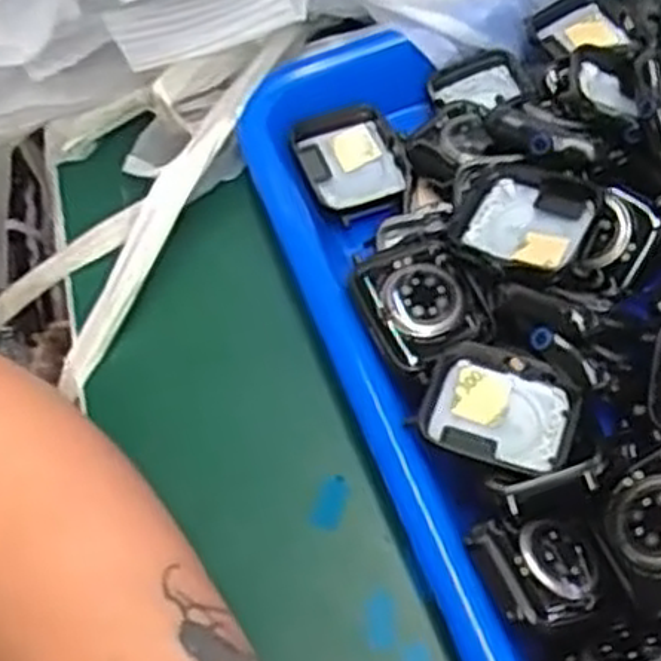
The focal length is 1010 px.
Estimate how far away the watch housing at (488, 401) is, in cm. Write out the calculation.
Edges: (427, 388), (575, 434)
Actual size ~ 4.4 cm
Apparent size = sqrt((575 - 427)**2 + (434 - 388)**2) = 155 px
Depth = focal length * actual size / apparent size = 1010 * 4.4 / 155 = 28.7 cm
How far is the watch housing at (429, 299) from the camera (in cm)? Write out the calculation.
Edges: (366, 258), (428, 374)
Actual size ~ 4.0 cm
Apparent size = sqrt((428 - 366)**2 + (374 - 258)**2) = 132 px
Depth = focal length * actual size / apparent size = 1010 * 4.0 / 132 = 30.6 cm
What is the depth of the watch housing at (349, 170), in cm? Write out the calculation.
Edges: (331, 112), (368, 212)
Actual size ~ 3.9 cm
Apparent size = sqrt((368 - 331)**2 + (212 - 112)**2) = 107 px
Depth = focal length * actual size / apparent size = 1010 * 3.9 / 107 = 36.8 cm
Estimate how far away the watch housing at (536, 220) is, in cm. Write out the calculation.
Edges: (465, 198), (585, 241)
Actual size ~ 4.0 cm
Apparent size = sqrt((585 - 465)**2 + (241 - 198)**2) = 127 px
Depth = focal length * actual size / apparent size = 1010 * 4.0 / 127 = 31.8 cm
